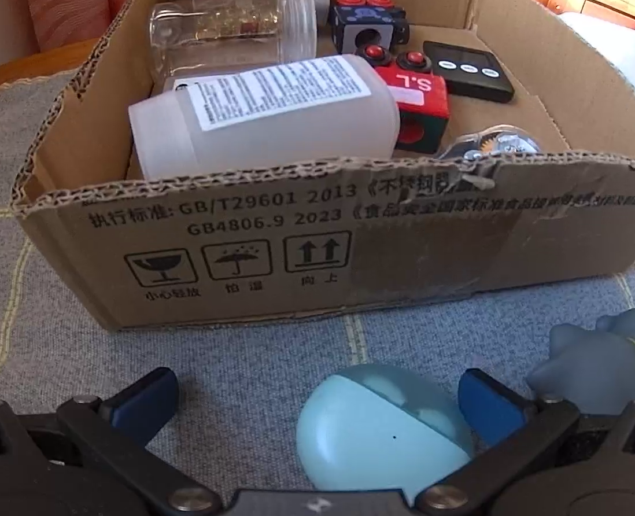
Query: The box seen at (554,251) — depth? Give it in centimeters. Roughly is fine. Number only.
Result: 15
Query: does pixel (172,291) exceed 10 cm in distance from the camera
Answer yes or no.
Result: Yes.
Query: Who is nearer to the camera, pixel (591,103) or the black remote seen at (468,69)?
Result: pixel (591,103)
Query: is pixel (346,271) closer than 25 cm to the camera
Answer yes or no.
Result: Yes.
Query: i need the depth for the white bottle seen at (265,113)
Give it in centimeters. Roughly is fine. Number only.
Result: 12
Query: I wonder if pixel (88,18) is further away from the camera than pixel (369,120). Answer yes or no.
Result: Yes.
